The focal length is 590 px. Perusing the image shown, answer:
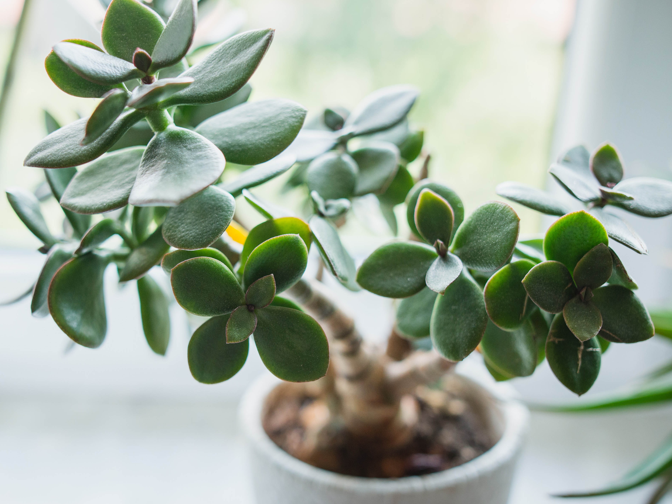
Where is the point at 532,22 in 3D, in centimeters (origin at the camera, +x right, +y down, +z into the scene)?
(24, -28, 74)

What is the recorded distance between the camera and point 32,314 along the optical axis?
0.26m

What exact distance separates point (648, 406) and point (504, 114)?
16.1 inches

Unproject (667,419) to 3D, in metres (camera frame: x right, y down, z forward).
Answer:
(0.43, 0.22, 0.79)

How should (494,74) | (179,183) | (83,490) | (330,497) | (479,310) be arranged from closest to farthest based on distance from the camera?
(179,183)
(479,310)
(330,497)
(83,490)
(494,74)

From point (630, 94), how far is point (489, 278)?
19.2 inches

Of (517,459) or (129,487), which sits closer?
(517,459)

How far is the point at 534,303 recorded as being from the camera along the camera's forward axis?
26cm

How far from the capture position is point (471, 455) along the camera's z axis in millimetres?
471

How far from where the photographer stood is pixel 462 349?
0.25 metres

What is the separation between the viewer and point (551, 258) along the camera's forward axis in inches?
10.0

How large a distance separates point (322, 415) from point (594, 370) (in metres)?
0.28

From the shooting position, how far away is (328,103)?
0.57 meters

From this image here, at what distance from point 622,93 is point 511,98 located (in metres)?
0.17

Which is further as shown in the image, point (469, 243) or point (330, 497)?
point (330, 497)

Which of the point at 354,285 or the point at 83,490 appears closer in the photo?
the point at 354,285

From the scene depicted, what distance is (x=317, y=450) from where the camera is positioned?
1.46 ft

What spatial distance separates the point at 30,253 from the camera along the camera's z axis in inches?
30.4

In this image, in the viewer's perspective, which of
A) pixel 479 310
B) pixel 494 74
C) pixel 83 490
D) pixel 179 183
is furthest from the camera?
pixel 494 74

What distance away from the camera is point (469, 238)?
266 millimetres

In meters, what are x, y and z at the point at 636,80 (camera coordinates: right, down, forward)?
(0.32, -0.18, 0.64)

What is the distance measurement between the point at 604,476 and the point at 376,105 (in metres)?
0.56

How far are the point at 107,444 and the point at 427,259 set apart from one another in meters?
0.58
